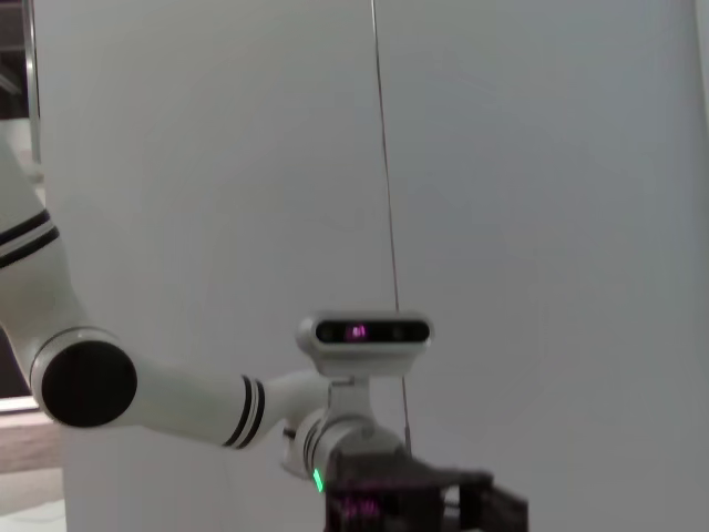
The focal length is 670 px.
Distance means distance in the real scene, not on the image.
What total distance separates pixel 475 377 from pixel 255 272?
269 mm

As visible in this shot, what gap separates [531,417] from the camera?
75.2 centimetres

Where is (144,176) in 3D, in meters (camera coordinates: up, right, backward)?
(0.094, -0.224, -0.695)

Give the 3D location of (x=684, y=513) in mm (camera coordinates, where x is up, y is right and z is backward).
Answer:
(-277, 362, -762)

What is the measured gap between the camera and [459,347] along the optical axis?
73.9cm

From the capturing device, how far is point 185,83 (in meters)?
0.699

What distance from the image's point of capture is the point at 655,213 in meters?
0.760

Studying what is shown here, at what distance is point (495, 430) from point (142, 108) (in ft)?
1.681

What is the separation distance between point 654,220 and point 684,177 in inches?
2.23

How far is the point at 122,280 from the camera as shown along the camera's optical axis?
2.264 feet

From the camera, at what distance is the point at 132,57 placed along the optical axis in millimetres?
688

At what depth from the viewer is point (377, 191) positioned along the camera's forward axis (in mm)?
728

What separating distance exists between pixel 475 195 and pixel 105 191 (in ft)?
1.285

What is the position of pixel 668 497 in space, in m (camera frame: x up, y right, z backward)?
(-0.258, 0.344, -0.761)

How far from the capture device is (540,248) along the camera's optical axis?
750 millimetres

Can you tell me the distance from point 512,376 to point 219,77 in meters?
0.452

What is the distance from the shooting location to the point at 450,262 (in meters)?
0.740

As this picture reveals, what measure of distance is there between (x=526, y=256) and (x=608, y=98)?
197mm
